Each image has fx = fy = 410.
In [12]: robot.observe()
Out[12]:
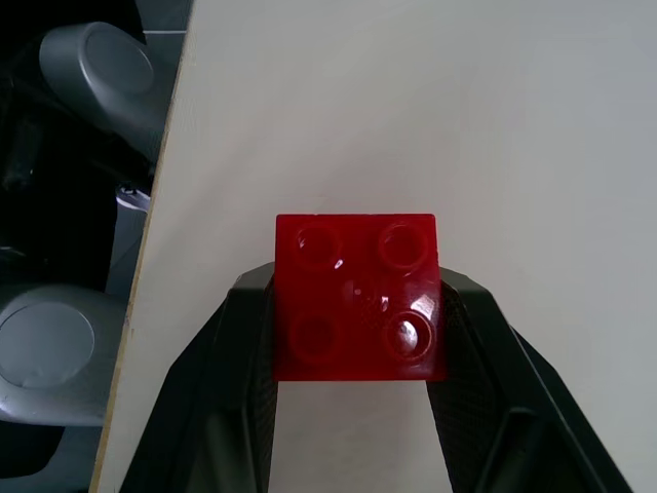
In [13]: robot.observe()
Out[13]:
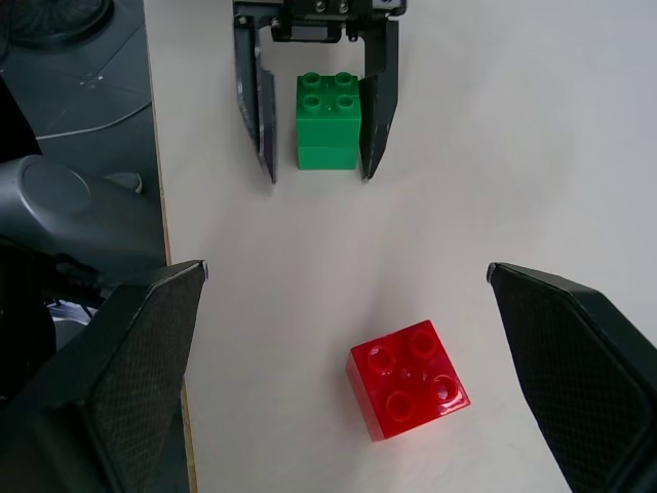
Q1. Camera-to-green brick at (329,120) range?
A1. 18.3 cm

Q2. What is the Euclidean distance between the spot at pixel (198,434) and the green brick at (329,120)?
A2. 14.1 cm

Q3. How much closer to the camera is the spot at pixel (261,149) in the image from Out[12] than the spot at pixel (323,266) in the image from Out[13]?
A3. 3.3 cm

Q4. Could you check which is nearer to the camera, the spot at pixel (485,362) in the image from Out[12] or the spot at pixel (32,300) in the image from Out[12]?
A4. the spot at pixel (485,362) in the image from Out[12]

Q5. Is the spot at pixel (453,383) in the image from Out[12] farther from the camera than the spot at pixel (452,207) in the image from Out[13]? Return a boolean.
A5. false

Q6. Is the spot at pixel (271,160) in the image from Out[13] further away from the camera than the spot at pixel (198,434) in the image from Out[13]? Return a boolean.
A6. true

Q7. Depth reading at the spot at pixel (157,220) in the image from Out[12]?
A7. 14.5 cm

